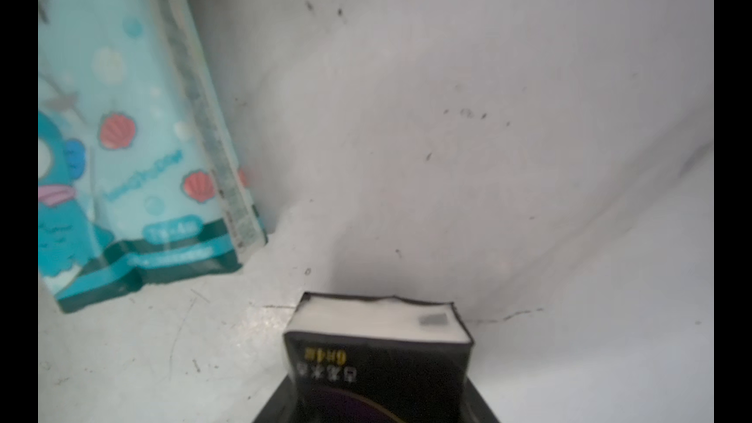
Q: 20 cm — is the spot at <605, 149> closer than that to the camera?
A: yep
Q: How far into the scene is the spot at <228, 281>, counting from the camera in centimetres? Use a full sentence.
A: From the viewpoint of this photo, the spot at <228, 281> is 10.4 cm away.
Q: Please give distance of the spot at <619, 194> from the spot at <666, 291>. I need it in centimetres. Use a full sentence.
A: Measured in 3D, the distance from the spot at <619, 194> to the spot at <666, 291> is 3.8 cm.
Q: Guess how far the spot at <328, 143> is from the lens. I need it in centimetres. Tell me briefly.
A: The spot at <328, 143> sits 9.1 cm from the camera.
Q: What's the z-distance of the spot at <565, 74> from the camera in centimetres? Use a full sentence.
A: The distance from the camera to the spot at <565, 74> is 8.6 cm.
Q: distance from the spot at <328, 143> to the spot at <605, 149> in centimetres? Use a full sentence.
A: Measured point to point, the spot at <328, 143> and the spot at <605, 149> are 8.5 cm apart.
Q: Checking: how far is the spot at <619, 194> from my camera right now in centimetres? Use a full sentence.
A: The z-distance from the camera to the spot at <619, 194> is 9.3 cm.
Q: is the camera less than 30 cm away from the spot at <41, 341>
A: yep
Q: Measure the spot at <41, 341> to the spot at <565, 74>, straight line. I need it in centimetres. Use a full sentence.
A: The vector from the spot at <41, 341> to the spot at <565, 74> has a length of 20.3 cm.
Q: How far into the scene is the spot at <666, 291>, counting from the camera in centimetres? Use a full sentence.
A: The range from the camera to the spot at <666, 291> is 9.9 cm.
